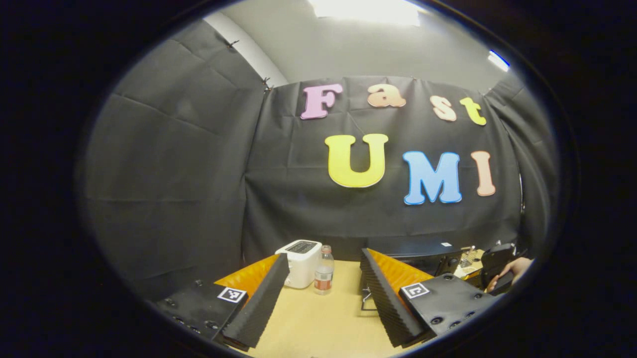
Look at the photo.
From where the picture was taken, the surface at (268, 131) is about 1009 mm away.
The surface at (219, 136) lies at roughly 724 mm from the camera.
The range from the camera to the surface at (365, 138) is 851 mm.
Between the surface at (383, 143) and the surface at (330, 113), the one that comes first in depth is the surface at (383, 143).
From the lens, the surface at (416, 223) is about 687 mm away.
